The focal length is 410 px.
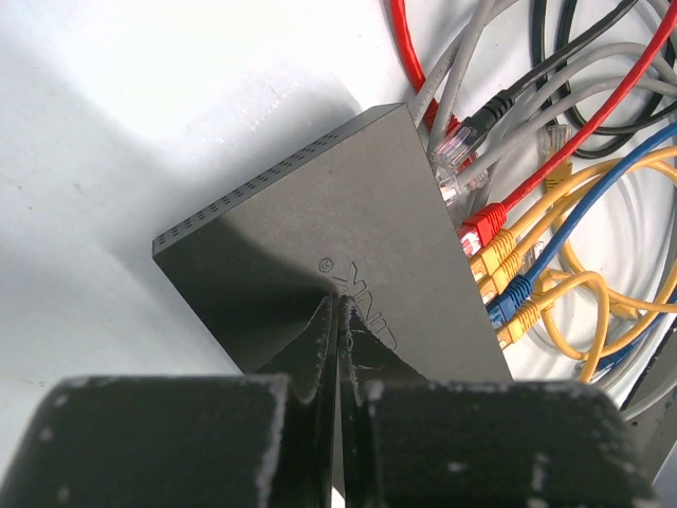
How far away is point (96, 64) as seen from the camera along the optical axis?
0.124 meters

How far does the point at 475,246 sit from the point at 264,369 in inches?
5.11

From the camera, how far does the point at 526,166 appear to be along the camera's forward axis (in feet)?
0.732

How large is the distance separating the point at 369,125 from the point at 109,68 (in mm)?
83

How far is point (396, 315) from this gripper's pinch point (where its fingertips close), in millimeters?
28

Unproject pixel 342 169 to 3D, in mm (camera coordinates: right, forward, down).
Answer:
(0, 140, -30)

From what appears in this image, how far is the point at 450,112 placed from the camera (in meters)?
0.175

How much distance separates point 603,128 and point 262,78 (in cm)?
21.1

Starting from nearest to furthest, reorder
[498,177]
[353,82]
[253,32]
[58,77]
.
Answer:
[58,77] → [253,32] → [353,82] → [498,177]

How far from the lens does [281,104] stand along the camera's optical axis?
0.154m

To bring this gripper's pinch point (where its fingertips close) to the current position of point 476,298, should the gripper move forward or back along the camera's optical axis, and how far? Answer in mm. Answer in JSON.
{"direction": "forward", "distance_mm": 32}

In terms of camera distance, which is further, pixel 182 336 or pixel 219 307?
pixel 182 336

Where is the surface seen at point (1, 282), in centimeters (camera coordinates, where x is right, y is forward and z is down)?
(-10.4, 12.5, 0.7)

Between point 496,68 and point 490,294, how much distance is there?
0.360ft

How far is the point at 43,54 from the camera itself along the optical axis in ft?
0.384

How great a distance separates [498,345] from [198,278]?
0.462 ft

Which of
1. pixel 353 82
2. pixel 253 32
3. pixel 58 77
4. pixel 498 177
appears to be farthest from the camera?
pixel 498 177

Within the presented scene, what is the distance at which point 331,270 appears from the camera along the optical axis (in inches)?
5.79

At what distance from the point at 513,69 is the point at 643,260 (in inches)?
8.10

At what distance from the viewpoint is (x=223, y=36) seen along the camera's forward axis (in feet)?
0.456

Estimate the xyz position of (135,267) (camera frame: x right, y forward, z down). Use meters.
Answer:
(-0.071, 0.142, 0.003)

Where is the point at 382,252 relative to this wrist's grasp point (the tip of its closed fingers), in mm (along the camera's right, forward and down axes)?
(17, 5, -20)

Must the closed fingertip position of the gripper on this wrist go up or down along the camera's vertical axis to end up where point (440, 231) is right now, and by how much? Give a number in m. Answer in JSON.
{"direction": "up", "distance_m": 0.028}

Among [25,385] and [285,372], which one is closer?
[285,372]

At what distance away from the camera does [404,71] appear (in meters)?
0.176

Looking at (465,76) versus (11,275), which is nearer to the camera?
(11,275)

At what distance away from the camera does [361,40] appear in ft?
0.535
